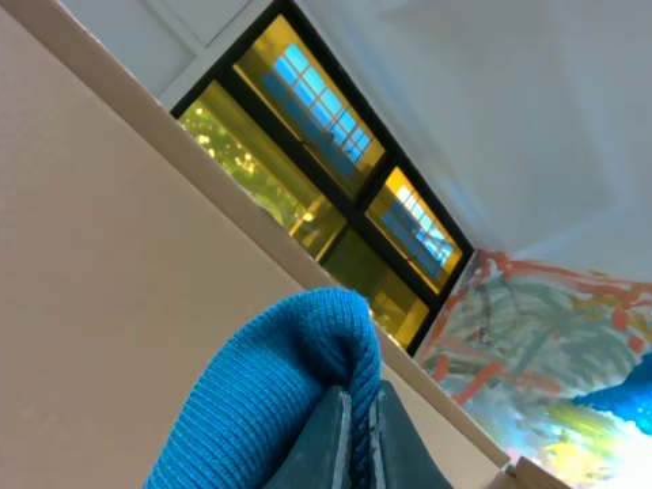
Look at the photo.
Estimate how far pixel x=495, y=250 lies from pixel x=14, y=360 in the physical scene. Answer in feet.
9.0
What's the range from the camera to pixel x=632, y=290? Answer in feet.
6.4
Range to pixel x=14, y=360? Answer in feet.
1.3
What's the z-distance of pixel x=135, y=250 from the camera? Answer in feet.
1.4
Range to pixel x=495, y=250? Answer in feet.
9.1
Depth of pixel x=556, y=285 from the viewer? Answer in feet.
7.5
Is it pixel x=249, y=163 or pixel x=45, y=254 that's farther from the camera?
pixel x=249, y=163
